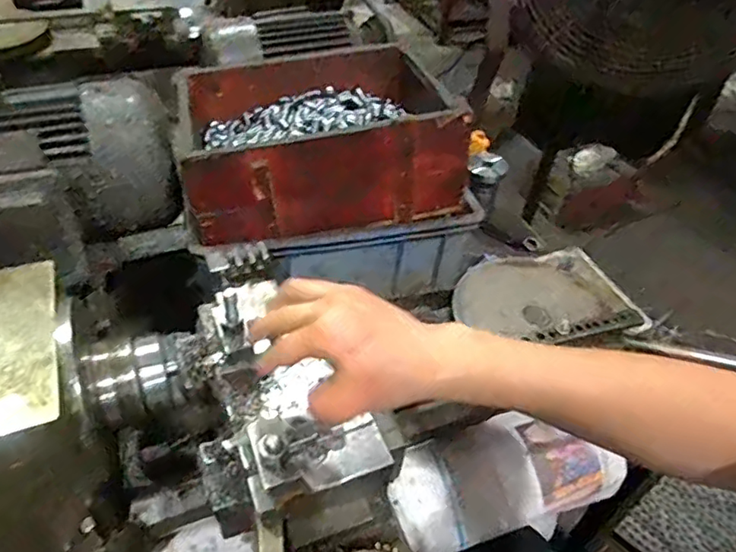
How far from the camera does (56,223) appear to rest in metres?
0.621

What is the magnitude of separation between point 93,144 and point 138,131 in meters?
0.052

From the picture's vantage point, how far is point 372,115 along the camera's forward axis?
81.7 centimetres

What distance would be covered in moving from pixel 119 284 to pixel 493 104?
2117 mm

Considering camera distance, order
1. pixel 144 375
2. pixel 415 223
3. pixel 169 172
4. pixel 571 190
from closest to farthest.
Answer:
pixel 144 375
pixel 169 172
pixel 415 223
pixel 571 190

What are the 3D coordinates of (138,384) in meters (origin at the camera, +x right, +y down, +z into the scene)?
(-0.180, 0.085, 0.439)

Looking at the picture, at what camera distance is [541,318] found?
2.143 feet

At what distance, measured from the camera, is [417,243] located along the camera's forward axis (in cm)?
79.9

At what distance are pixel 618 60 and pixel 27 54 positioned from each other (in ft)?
7.070

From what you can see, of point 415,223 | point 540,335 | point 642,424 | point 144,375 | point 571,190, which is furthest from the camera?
point 571,190

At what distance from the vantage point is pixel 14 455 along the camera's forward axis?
1.150 ft

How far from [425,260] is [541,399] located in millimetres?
476

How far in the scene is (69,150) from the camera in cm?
62.6

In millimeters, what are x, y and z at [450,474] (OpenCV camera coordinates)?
(91, 218, 628)

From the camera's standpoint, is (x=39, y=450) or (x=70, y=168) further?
(x=70, y=168)

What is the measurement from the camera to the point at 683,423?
0.348m

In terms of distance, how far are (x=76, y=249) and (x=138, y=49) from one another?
69.8cm

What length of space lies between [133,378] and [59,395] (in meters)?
0.074

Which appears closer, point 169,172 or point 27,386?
point 27,386

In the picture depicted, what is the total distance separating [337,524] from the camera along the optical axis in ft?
1.504

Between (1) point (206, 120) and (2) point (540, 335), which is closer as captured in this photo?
(2) point (540, 335)

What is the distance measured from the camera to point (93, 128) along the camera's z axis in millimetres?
638

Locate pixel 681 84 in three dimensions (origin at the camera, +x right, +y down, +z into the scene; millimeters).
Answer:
(1287, -789, 2382)
